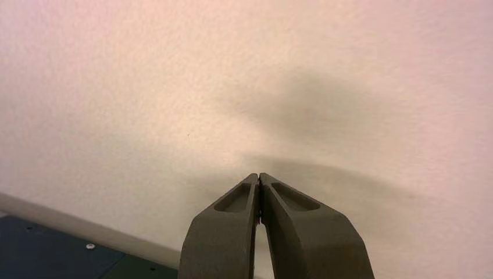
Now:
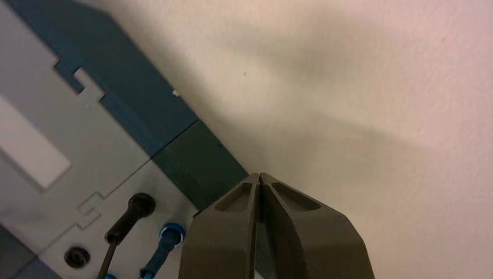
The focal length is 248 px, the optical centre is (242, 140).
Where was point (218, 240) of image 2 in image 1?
on the gripper
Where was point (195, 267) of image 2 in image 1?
on the gripper
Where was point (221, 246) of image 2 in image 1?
on the gripper
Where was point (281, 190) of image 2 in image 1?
on the gripper
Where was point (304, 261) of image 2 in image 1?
on the gripper
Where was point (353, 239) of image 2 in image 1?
on the gripper
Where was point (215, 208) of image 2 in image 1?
on the gripper
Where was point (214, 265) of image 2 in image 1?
on the gripper
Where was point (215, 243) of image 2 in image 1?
on the gripper
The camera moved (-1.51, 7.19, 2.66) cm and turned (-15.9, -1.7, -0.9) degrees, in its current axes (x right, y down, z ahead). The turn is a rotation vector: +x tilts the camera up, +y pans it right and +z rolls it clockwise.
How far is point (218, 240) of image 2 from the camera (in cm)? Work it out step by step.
In image 1: it moves with the camera, so can't triangulate
Depth by eye ≈ 7.2 cm
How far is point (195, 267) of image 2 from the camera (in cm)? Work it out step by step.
In image 1: it moves with the camera, so can't triangulate
Depth by eye ≈ 6.9 cm
